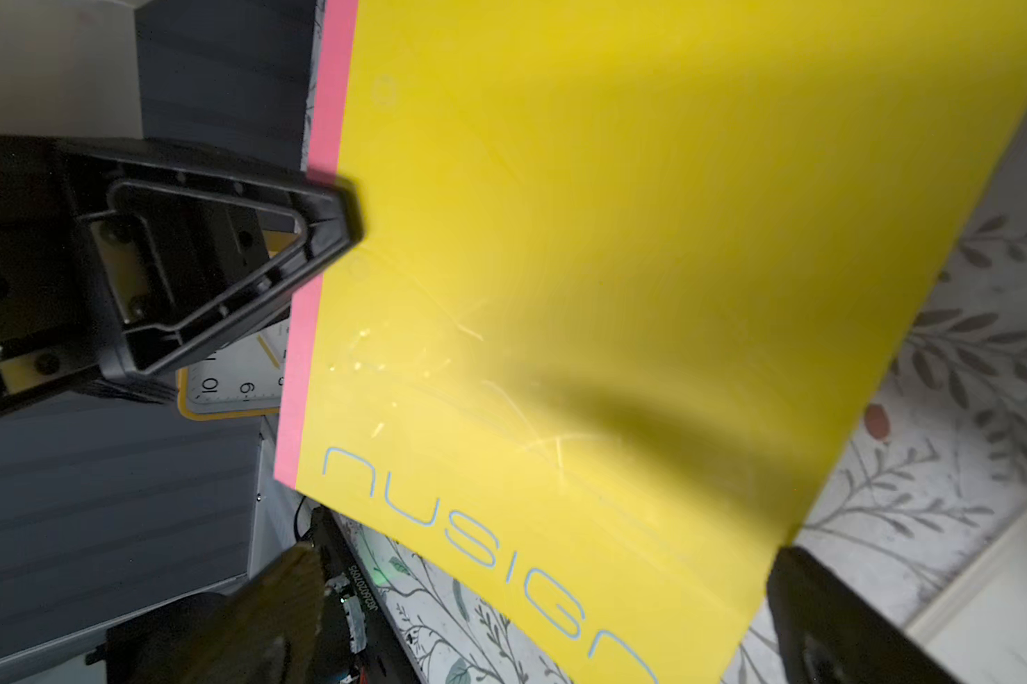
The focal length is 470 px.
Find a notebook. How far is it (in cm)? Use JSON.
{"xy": [623, 186], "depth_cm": 10.1}
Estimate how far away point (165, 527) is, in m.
0.54
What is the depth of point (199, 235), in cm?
13.9
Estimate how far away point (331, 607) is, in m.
0.35
